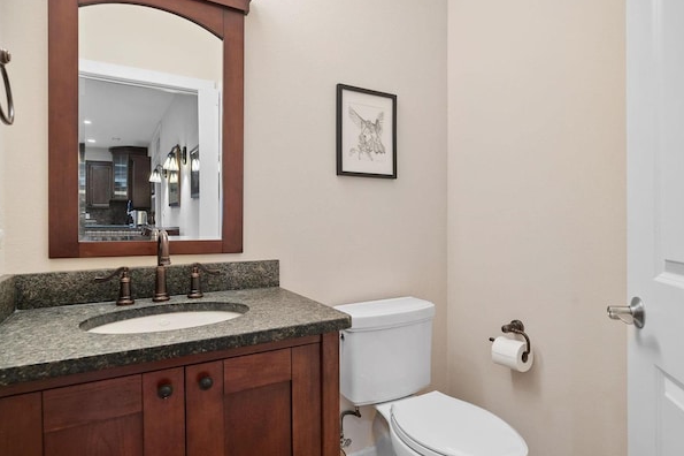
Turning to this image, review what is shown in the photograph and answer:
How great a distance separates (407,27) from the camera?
1948 millimetres

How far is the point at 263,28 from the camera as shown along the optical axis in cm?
159

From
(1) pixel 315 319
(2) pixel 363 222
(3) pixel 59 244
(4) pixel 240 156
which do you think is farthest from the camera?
(2) pixel 363 222

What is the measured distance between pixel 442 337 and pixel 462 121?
3.71 ft

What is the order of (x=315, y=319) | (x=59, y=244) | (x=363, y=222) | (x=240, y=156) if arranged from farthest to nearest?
(x=363, y=222)
(x=240, y=156)
(x=59, y=244)
(x=315, y=319)

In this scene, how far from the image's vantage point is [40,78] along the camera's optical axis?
125cm

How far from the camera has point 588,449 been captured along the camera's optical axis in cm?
143

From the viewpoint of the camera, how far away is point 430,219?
6.65 feet

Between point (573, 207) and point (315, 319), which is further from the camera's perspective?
point (573, 207)

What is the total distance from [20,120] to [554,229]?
190cm

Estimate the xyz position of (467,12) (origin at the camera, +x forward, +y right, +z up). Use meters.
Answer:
(1.96, 0.63, 1.08)

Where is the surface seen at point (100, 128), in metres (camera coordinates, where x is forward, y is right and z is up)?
(1.34, -0.82, 0.34)

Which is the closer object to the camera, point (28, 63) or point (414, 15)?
point (28, 63)

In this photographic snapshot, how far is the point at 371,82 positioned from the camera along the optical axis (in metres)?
1.85

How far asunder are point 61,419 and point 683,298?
1232 mm

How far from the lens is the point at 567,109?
1.51 meters

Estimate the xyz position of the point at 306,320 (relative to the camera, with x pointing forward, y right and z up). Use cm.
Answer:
(106, -10, -25)

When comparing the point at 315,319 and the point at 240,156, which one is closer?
the point at 315,319

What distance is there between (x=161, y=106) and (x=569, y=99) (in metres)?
1.54

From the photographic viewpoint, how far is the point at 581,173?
1.46 metres

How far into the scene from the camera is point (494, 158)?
1.82m

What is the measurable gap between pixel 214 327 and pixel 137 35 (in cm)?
108

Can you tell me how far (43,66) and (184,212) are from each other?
24.2 inches
